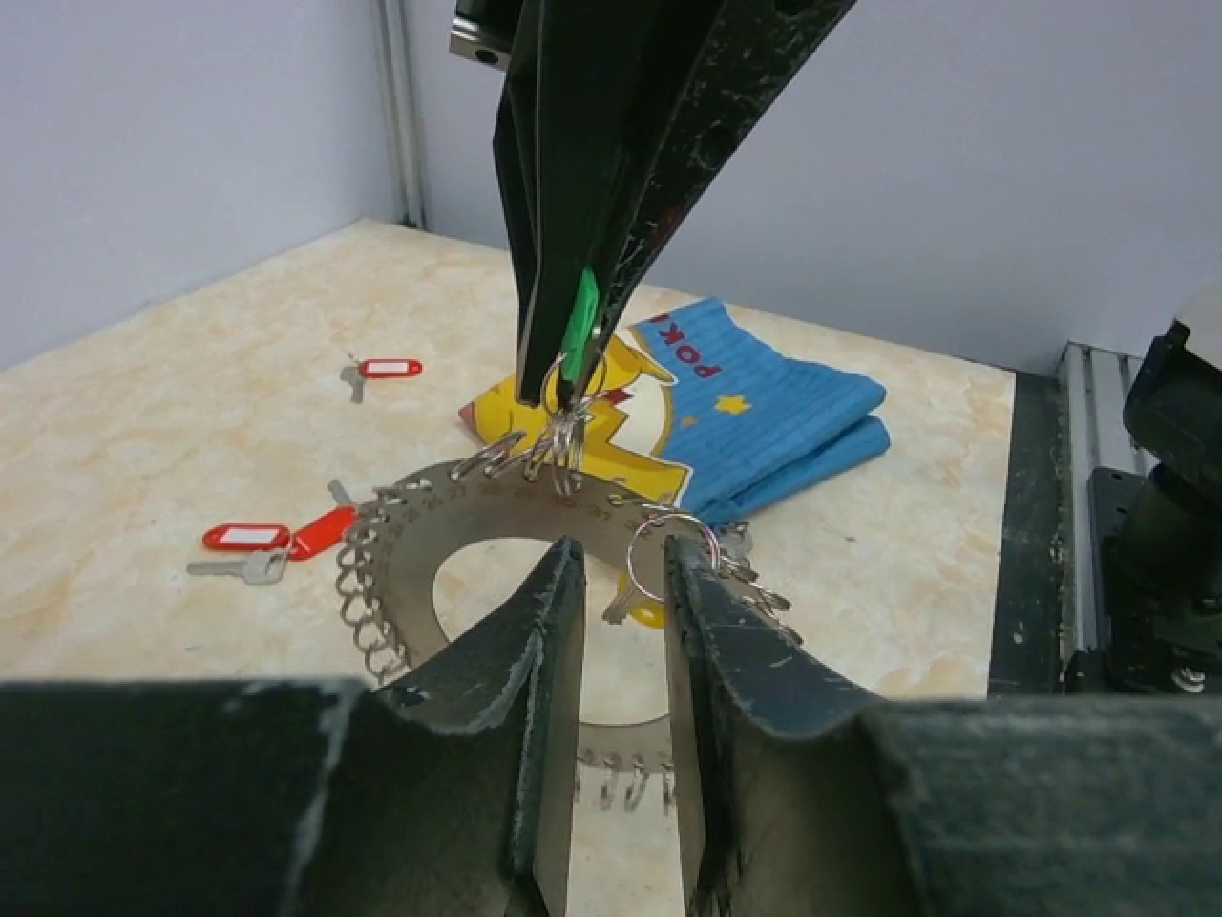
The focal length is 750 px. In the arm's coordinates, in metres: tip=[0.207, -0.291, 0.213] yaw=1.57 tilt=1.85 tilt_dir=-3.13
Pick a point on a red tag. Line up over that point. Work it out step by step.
Red tag: at (231, 535)
Where the gripper would land: below the image
Gap right in the image ≈ -0.223 m
Gap up in the image ≈ 0.211 m
Image right, in the arm's axes = (cos(yaw), sin(yaw)) = (cos(1.57), sin(1.57)) = (0.001, 1.000)
Image up, in the arm's axes = (-sin(yaw), cos(yaw)) = (-1.000, 0.001)
Move = gap right × image right + gap up × image up = -0.223 × (0.001, 1.000) + 0.211 × (-1.000, 0.001) = (-0.211, -0.223) m
Target = tip + move = (0.207, -0.291) + (-0.211, -0.223) = (-0.004, -0.514) m
Length of the move = √((-0.211)² + (-0.223)²) = 0.307 m
Lined up already (within 0.02 m)? 0.307 ≥ 0.02, so no
